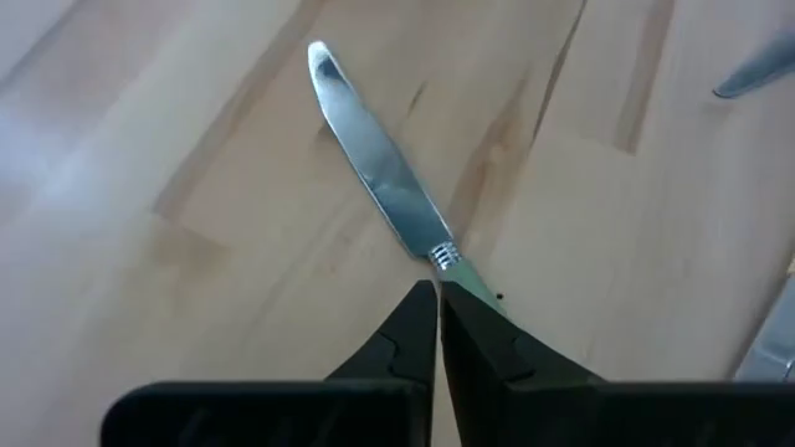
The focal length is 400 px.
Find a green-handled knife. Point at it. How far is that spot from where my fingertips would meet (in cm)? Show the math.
Where the fingertips would meet: at (438, 297), depth ≈ 11.0 cm
Green-handled knife: at (379, 175), depth ≈ 16.8 cm
Forward = object depth - fingertip depth = 16.8 - 11.0 = 5.8 cm
Right of the fingertips ≈ -1.9 cm
Down from the fingertips ≈ -4.0 cm
Distance = sqrt(forward^2 + right^2 + down^2) = sqrt(5.8^2 + (-1.9)^2 + (-4.0)^2) = 7.3 cm
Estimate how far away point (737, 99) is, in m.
0.191
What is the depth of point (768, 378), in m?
0.146
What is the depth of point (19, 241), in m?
0.154
